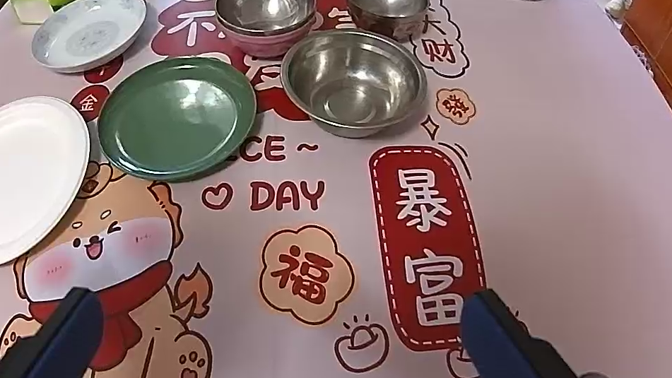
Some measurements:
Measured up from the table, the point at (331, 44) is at 0.04 m.
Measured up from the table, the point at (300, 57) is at 0.04 m.
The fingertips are 0.23 m off the table.
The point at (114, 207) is 0.00 m above the table.
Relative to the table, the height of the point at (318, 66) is 0.03 m.
